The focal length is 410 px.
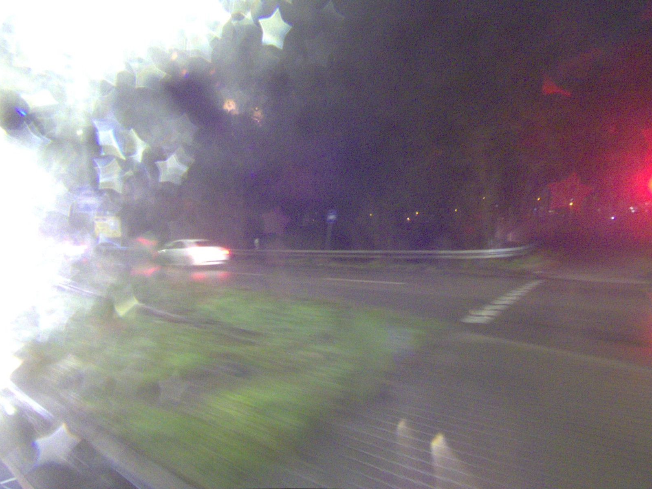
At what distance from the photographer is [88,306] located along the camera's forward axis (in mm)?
7526

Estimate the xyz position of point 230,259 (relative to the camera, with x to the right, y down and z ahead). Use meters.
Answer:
(-4.34, 0.66, 18.11)

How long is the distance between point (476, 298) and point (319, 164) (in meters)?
56.2

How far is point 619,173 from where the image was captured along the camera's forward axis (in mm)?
30694

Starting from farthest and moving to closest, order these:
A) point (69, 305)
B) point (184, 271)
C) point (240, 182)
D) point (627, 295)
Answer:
point (240, 182)
point (184, 271)
point (627, 295)
point (69, 305)

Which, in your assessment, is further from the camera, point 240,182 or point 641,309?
point 240,182

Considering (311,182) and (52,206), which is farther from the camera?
(311,182)

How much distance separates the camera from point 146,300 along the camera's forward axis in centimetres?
717

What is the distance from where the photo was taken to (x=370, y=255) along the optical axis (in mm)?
17628

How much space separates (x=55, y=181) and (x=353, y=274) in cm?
1026

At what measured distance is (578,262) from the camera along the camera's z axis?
54.6ft

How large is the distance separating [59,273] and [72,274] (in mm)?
368

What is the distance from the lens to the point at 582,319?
20.9 feet

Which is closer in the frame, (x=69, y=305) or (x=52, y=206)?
(x=69, y=305)

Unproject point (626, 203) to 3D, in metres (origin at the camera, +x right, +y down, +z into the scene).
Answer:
(20.33, -2.68, 29.15)

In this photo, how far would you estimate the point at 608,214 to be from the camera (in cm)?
3320

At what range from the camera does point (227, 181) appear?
2960 centimetres

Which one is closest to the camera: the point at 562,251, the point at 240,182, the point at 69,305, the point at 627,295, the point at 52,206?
the point at 69,305

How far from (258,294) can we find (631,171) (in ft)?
85.9

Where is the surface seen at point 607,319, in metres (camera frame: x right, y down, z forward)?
(4.15, 1.08, 6.33)

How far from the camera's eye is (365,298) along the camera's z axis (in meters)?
8.73

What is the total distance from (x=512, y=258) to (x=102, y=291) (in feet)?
55.5

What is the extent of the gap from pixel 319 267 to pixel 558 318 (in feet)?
41.9
